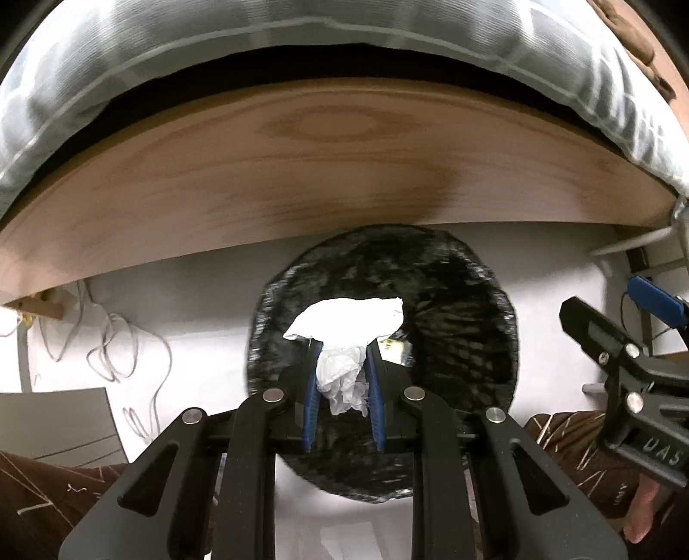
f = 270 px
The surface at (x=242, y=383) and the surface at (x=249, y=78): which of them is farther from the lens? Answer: The surface at (x=242, y=383).
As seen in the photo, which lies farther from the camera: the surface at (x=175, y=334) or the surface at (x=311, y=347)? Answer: The surface at (x=175, y=334).
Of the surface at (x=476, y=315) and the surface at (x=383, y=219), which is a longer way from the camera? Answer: The surface at (x=476, y=315).
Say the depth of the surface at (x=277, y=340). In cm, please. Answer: 25.5 centimetres.
